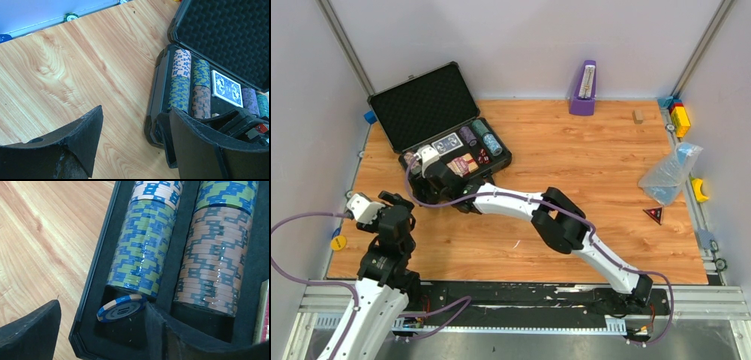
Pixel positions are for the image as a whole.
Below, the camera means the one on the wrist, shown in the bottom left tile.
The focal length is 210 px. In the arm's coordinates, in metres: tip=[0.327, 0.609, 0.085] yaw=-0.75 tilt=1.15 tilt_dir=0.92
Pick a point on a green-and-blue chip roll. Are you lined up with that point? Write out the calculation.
Green-and-blue chip roll: pixel (142, 248)
Spot straight below the gripper: (102, 305)
Offset right in the picture ≈ 0.031 m
Offset up in the picture ≈ 0.039 m
Picture right, in the arm's axes = (cos(yaw), sin(yaw)) = (cos(-0.75), sin(-0.75)) = (0.732, -0.682)
Picture up, in the arm's axes = (-sin(yaw), cos(yaw)) = (0.682, 0.732)
Move = offset right × picture right + offset up × picture up = 0.031 × (0.732, -0.682) + 0.039 × (0.682, 0.732) = (0.049, 0.007) m
Target = tip + move = (0.327, 0.609) + (0.049, 0.007) = (0.376, 0.616) m
Length of the move = √(0.049² + 0.007²) = 0.049 m
Lined up (within 0.02 m)? 0.049 ≥ 0.02, so no
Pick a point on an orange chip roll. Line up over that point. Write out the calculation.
Orange chip roll: pixel (212, 257)
Spot straight below the gripper: (102, 305)
Offset right in the picture ≈ 0.075 m
Offset up in the picture ≈ 0.027 m
Picture right, in the arm's axes = (cos(yaw), sin(yaw)) = (cos(-0.75), sin(-0.75)) = (0.732, -0.682)
Picture up, in the arm's axes = (-sin(yaw), cos(yaw)) = (0.682, 0.732)
Move = offset right × picture right + offset up × picture up = 0.075 × (0.732, -0.682) + 0.027 × (0.682, 0.732) = (0.073, -0.031) m
Target = tip + move = (0.327, 0.609) + (0.073, -0.031) = (0.400, 0.578) m
Length of the move = √(0.073² + (-0.031)²) = 0.079 m
Lined up already (within 0.02 m)? 0.079 ≥ 0.02, so no
